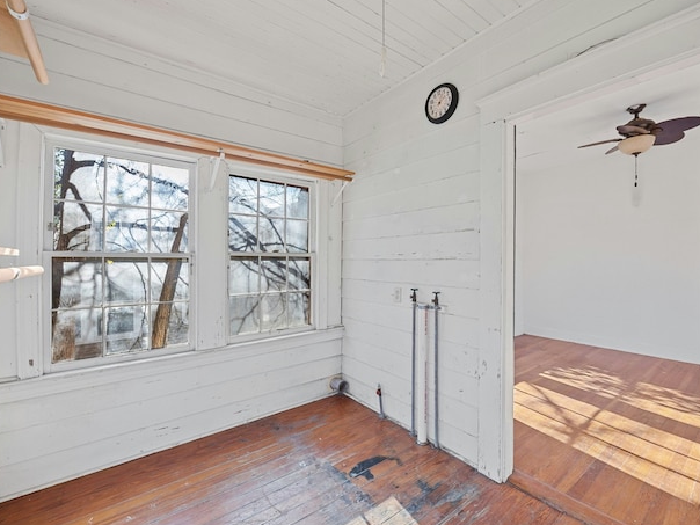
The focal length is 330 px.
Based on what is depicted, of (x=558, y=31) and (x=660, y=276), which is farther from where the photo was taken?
(x=660, y=276)

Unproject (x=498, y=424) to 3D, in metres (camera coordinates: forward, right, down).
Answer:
(2.00, 0.89, 0.97)

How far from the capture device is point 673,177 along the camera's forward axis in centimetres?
444

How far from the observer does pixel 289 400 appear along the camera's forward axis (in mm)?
2892

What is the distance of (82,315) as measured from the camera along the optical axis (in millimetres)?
2048

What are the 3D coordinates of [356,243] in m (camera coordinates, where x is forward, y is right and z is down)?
(3.08, 0.06, -0.17)

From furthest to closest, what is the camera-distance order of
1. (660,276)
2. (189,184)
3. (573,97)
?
1. (660,276)
2. (189,184)
3. (573,97)

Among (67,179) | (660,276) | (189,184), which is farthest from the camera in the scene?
(660,276)

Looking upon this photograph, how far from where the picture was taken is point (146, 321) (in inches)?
89.7

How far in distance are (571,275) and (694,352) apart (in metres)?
1.66

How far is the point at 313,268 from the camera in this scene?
3.09 metres

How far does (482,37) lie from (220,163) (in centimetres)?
196

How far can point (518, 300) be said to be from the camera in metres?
5.93

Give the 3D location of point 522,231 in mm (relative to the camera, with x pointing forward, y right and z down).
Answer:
(5957, 3065, -560)

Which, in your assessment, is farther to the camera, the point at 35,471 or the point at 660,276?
the point at 660,276

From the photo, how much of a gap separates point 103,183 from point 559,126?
4.34 metres

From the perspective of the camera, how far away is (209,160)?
246 centimetres

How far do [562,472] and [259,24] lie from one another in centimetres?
332

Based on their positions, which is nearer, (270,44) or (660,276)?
(270,44)

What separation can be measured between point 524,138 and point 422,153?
2383mm

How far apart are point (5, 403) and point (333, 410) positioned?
2125mm

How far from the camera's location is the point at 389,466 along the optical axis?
2.14 m

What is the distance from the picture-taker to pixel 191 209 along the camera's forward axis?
2430 mm
